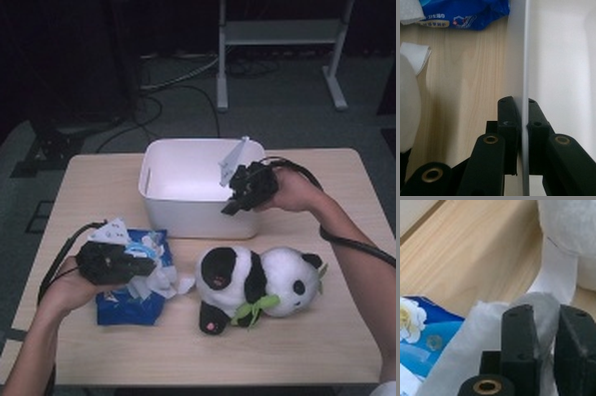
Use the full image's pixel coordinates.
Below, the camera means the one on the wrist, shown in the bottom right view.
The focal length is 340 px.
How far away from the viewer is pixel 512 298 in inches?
9.37

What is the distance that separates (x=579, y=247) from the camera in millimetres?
177

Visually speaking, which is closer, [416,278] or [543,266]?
[543,266]

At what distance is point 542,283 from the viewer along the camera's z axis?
0.729 feet

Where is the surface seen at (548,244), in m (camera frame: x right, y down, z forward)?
(0.031, -0.032, 0.203)

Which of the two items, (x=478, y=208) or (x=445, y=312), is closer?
(x=445, y=312)

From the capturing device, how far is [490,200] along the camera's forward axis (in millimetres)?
284

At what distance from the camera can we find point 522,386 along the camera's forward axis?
0.075m

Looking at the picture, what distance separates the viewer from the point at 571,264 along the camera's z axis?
0.192 m

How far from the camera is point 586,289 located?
243 millimetres

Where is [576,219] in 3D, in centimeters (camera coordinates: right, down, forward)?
(3.9, -3.9, 16.7)

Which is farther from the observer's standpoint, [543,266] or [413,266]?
[413,266]

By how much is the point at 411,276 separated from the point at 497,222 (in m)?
0.081

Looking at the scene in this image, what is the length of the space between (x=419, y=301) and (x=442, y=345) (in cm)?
2.6

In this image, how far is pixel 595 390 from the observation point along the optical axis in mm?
73

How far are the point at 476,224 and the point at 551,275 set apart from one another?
0.294 feet

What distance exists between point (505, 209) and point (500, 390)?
23.0 centimetres

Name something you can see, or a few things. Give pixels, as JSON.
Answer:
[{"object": "white wipe", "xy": [472, 340]}]
